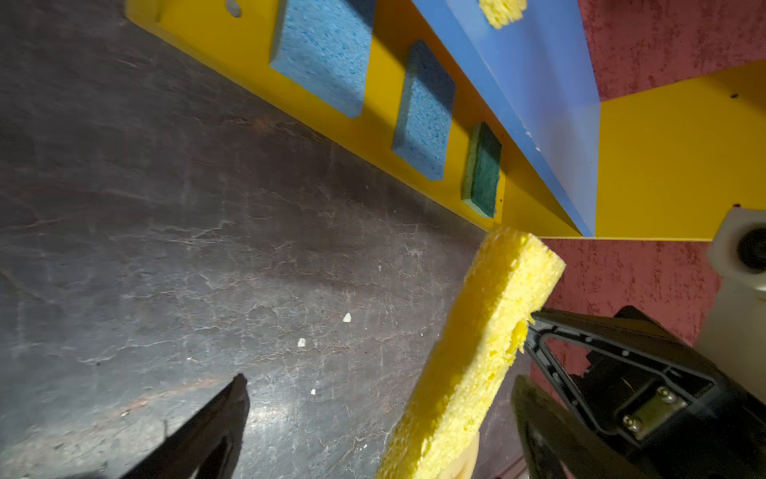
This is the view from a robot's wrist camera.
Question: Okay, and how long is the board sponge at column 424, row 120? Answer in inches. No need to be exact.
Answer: 5in

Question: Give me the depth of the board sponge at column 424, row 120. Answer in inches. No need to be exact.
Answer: 11in

